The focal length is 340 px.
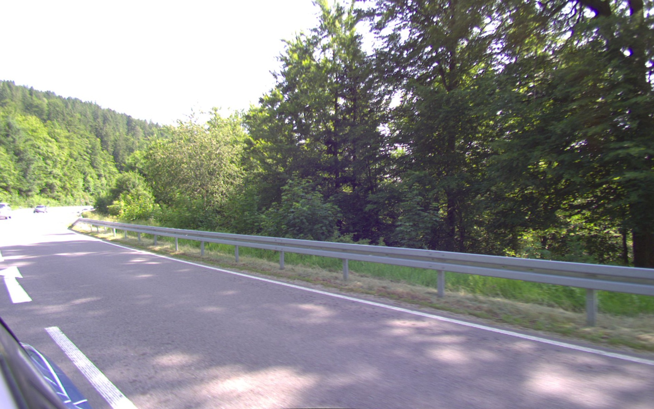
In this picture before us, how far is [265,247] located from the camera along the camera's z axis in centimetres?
857

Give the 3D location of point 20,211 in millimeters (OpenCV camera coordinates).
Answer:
(-57199, 1417, 64411)

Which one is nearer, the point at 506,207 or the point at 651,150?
the point at 651,150

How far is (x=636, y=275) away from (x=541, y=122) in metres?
10.5

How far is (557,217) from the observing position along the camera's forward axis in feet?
39.0

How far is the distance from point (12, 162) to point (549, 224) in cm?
9266

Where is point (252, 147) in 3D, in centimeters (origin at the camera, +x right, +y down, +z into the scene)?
(-901, -707, 4433)

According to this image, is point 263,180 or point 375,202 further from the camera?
point 263,180

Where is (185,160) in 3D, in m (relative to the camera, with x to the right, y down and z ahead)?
(-14.86, -4.56, 36.89)

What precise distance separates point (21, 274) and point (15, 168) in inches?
3386

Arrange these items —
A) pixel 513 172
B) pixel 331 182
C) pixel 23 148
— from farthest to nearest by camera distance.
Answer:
pixel 23 148
pixel 331 182
pixel 513 172

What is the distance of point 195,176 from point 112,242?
23390 millimetres

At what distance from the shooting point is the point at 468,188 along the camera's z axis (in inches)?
605

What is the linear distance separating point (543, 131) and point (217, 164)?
35.1m

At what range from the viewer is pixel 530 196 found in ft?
44.9

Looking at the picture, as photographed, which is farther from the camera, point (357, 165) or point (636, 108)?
point (357, 165)

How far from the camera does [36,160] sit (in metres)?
78.0

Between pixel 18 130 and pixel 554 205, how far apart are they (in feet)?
339

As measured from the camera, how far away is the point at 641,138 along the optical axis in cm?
1076

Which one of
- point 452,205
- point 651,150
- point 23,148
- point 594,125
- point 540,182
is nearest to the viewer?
point 651,150

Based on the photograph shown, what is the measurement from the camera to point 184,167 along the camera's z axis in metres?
35.7

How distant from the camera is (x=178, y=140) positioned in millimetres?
36451

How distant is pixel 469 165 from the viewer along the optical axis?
18548mm
